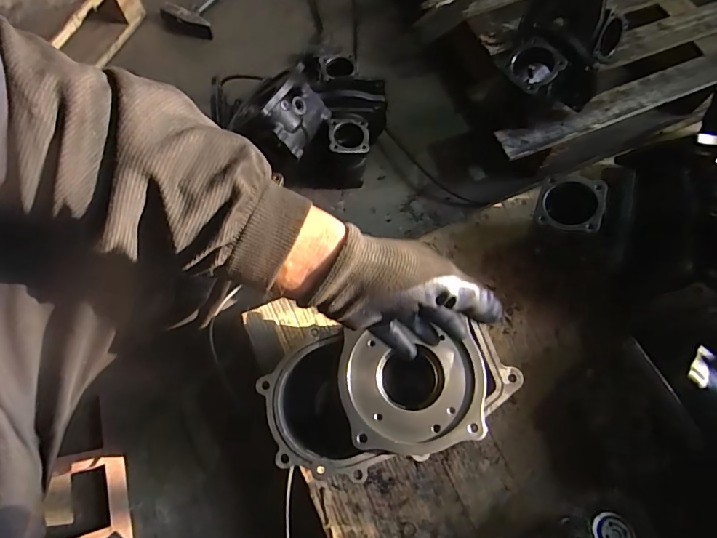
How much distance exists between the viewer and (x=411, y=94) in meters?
0.93

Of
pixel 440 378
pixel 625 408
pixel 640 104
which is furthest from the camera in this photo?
pixel 640 104

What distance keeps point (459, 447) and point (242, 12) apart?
1.02m

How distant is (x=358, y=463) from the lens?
1.515 ft

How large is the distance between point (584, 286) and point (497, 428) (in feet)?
0.78

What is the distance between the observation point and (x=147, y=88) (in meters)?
0.28

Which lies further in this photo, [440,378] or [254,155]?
[440,378]

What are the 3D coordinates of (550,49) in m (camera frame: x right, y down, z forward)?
(0.299, -0.343, 0.695)

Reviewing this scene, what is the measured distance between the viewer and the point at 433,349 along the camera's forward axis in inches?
19.49

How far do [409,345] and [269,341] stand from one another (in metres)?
0.27

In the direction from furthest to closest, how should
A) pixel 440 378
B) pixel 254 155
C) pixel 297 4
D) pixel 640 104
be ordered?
1. pixel 297 4
2. pixel 640 104
3. pixel 440 378
4. pixel 254 155

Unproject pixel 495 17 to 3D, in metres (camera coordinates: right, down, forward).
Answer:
(0.286, -0.526, 0.928)

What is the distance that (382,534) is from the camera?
552 millimetres

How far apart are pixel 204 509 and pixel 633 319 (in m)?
0.68

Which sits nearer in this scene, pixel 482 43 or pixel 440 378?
pixel 440 378

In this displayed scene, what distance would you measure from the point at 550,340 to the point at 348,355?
13.87 inches

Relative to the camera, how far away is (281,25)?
3.289ft

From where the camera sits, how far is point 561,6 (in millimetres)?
818

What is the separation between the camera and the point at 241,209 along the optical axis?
27.3 cm

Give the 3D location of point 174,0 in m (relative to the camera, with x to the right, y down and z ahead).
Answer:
(-0.422, -0.615, 1.018)

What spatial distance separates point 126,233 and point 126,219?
0.01 meters

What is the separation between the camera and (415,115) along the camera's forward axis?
92.6cm

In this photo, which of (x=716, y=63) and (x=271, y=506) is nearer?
(x=271, y=506)
